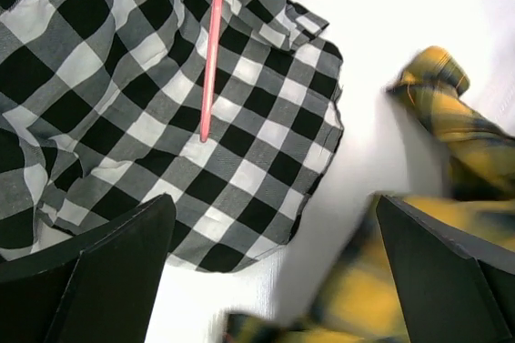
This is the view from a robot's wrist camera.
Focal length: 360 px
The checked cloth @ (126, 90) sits 36.5 cm from the gripper's fingertips.
